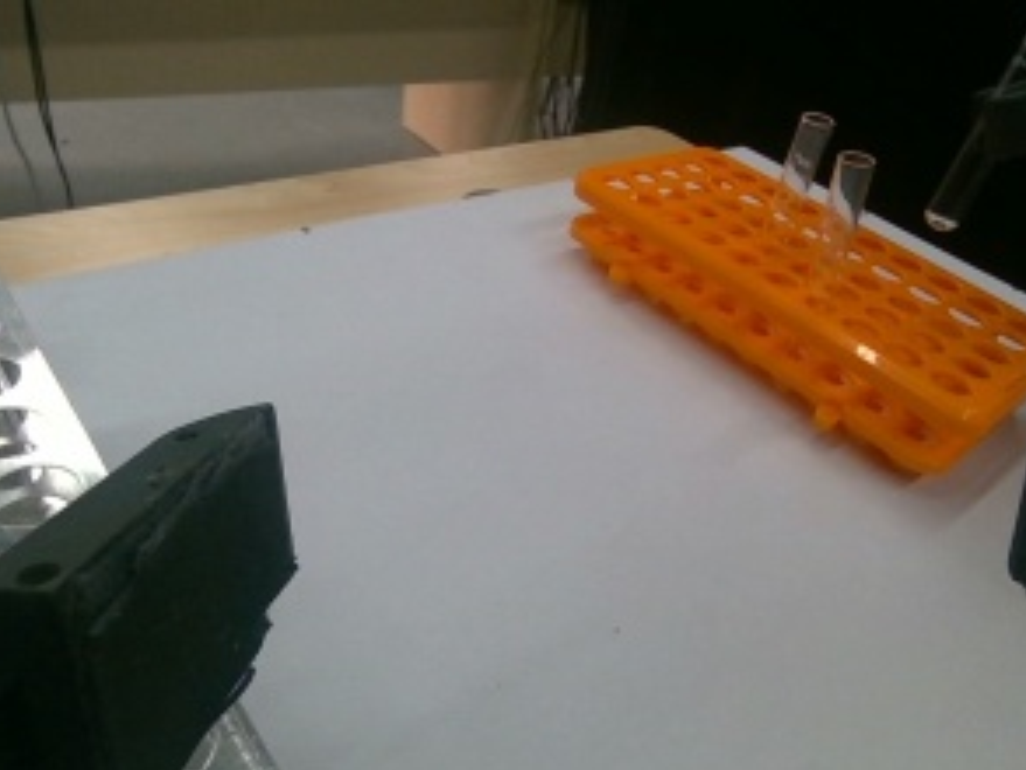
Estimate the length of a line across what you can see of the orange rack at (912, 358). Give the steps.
Actual span ≈ 24.1 cm
Edge pixels: (575, 185), (1007, 415)
Span in pixels = √((1007 − 575)² + (415 − 185)²) = 489 px
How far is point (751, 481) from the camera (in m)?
0.325
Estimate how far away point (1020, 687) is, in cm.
26.6
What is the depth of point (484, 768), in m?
0.211
